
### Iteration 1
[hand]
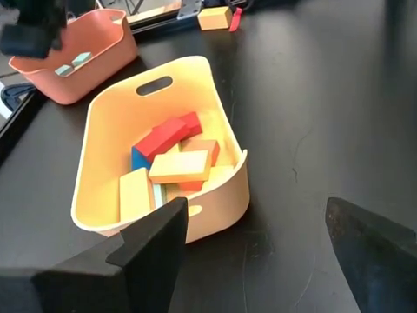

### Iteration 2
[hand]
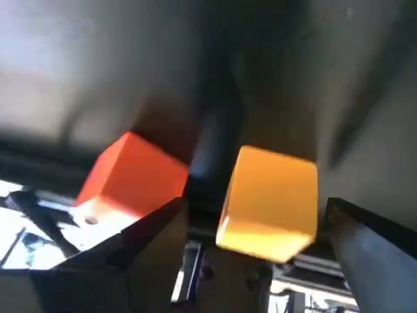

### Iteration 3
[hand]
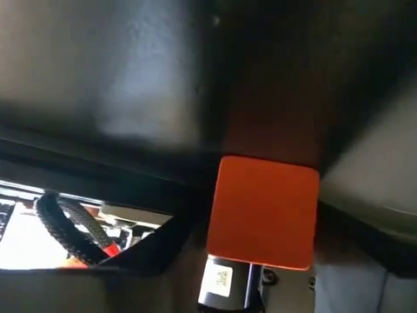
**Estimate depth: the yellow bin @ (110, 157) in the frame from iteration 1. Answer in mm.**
about 319 millimeters

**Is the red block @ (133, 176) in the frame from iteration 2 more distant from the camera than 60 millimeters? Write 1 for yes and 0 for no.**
1

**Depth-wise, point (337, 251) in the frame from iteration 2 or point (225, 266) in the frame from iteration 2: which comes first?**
point (337, 251) in the frame from iteration 2

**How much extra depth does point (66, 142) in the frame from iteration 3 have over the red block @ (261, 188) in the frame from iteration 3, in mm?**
about 20 millimeters

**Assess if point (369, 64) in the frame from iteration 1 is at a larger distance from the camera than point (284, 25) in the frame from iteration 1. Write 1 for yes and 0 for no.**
0

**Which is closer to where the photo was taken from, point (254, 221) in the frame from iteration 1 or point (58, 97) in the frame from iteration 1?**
point (254, 221) in the frame from iteration 1

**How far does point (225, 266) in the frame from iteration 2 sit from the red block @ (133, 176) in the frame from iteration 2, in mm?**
about 62 millimeters

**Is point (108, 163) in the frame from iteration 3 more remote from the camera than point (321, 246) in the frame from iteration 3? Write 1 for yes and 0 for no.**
1

